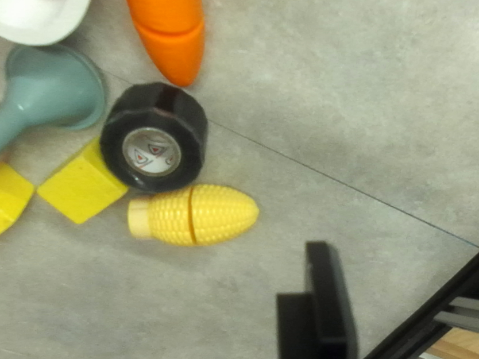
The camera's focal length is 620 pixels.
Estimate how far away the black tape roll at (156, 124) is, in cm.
32.2
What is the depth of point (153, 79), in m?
0.338
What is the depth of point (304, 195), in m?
0.390
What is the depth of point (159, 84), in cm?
33.6
